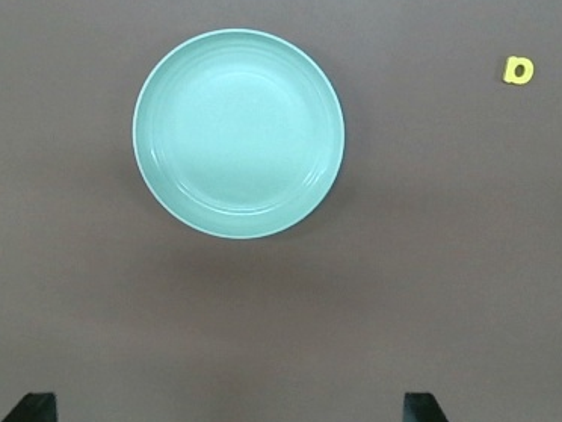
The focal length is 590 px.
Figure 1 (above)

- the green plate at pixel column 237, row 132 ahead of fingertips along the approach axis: 0.41 metres
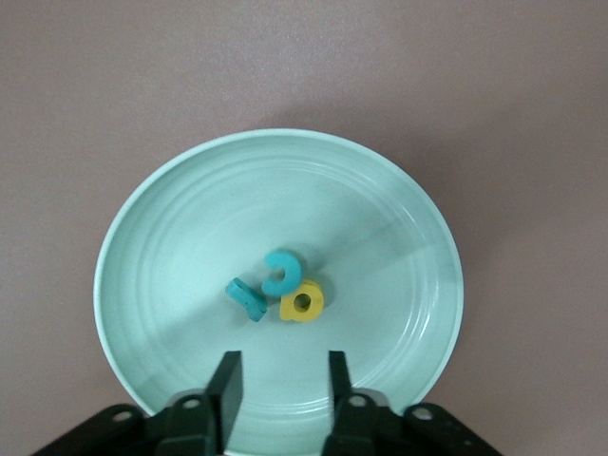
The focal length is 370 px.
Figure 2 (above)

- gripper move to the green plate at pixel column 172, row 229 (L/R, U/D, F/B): Left: 0.06 metres, up: 0.06 metres, forward: 0.04 metres
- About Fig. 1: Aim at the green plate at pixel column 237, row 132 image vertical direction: Up
